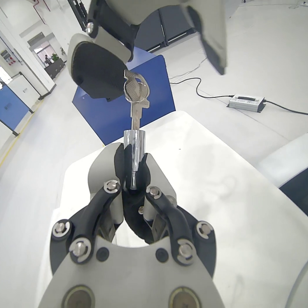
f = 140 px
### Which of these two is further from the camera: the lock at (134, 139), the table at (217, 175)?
table

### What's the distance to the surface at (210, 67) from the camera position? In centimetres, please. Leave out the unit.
216

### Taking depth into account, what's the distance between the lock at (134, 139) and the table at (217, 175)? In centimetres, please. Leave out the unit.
33

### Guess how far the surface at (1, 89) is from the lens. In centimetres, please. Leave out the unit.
314

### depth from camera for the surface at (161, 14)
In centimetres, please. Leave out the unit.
308

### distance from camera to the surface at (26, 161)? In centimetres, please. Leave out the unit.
209

